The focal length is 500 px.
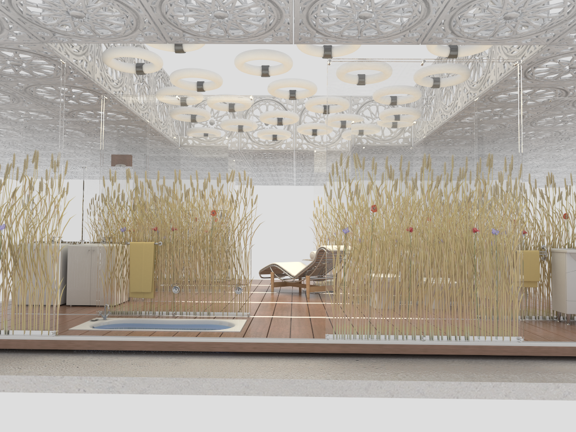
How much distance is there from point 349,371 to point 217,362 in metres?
1.15

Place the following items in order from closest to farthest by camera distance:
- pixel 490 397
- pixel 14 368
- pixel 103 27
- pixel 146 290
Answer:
1. pixel 490 397
2. pixel 14 368
3. pixel 103 27
4. pixel 146 290

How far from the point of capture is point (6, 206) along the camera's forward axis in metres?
4.67

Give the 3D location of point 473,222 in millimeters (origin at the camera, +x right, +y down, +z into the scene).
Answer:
(1706, 60, 4599)

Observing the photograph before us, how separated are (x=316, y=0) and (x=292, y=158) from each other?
7.99 m

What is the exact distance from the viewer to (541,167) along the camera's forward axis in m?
5.86

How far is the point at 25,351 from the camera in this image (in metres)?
4.71

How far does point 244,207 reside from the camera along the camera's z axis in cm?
589

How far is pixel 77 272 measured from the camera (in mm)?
6575

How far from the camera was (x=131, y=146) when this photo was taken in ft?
19.5

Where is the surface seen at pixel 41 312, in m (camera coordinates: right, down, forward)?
(-2.27, 0.89, 4.62)

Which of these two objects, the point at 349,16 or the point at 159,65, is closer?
the point at 349,16

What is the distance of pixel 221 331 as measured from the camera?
4927mm

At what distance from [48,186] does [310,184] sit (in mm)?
13459

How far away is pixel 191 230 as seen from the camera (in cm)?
589

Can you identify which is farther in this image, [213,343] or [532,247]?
[532,247]

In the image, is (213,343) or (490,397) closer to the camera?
(490,397)

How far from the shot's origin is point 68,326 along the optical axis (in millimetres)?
5132

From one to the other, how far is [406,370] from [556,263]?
267 centimetres

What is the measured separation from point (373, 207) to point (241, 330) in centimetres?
180

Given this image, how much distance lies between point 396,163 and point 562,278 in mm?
2546

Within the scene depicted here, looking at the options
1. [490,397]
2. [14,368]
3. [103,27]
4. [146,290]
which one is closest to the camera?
[490,397]

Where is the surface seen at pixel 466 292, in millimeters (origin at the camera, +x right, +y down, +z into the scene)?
(1625, 694, 4577)
